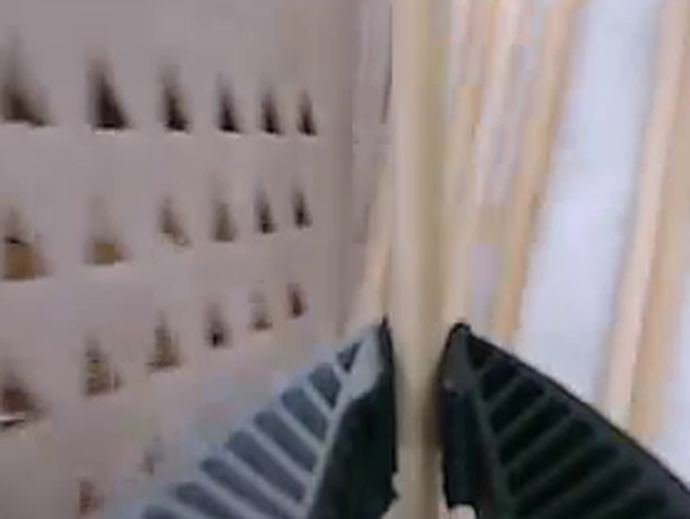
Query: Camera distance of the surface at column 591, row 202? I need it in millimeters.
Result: about 207 millimeters
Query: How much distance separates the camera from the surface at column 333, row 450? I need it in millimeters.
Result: about 113 millimeters
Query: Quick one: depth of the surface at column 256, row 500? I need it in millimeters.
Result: about 106 millimeters
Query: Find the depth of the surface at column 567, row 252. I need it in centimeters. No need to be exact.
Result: about 21 centimeters
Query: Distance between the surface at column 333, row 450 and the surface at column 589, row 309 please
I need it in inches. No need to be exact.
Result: about 4 inches
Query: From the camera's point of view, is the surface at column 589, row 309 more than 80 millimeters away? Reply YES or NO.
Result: YES
